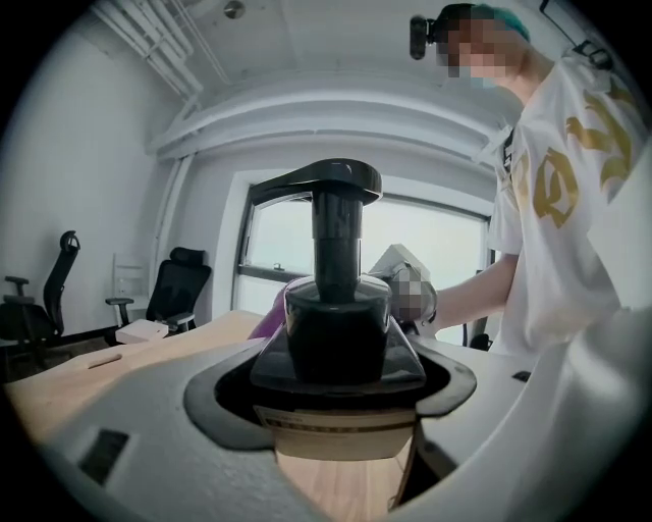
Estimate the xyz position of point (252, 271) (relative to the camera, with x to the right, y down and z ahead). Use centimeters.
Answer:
(-79.2, 9.8, 142.4)

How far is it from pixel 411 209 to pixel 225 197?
174.1 cm

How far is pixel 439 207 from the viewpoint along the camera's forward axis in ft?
4.304

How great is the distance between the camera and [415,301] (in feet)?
0.513

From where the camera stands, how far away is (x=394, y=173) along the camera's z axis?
104.9 centimetres

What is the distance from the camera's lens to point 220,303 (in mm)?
1230

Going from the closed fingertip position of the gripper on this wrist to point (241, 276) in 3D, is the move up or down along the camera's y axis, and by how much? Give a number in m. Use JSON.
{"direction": "down", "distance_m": 0.099}

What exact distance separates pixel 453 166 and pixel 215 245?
7.133 ft

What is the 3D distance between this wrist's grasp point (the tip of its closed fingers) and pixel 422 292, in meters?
0.106

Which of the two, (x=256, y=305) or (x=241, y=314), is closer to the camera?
(x=241, y=314)

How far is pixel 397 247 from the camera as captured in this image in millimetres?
196

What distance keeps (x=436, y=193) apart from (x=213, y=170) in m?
2.148

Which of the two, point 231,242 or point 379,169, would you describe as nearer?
point 379,169

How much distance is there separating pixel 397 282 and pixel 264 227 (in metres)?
1.566

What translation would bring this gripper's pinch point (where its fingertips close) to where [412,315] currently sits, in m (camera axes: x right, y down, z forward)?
(0.079, 0.006, 0.044)

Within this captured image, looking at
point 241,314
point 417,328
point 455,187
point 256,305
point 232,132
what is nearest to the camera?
point 417,328

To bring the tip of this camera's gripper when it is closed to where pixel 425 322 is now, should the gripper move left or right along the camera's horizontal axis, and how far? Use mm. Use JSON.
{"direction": "right", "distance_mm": 95}

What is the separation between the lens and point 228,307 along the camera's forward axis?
1332mm

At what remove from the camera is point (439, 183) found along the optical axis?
100.9 centimetres

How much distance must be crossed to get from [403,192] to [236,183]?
1560 mm

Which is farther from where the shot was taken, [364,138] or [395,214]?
[395,214]

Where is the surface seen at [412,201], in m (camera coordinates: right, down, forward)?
(0.768, -0.585, 1.340)

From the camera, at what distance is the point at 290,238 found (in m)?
1.452

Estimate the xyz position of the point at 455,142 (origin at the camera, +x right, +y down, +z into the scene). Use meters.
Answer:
(0.875, -0.849, 0.749)

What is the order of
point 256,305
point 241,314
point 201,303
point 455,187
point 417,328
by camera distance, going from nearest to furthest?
point 417,328 → point 241,314 → point 455,187 → point 201,303 → point 256,305

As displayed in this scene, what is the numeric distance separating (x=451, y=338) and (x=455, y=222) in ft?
3.889

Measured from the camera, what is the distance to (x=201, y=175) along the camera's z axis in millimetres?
1231
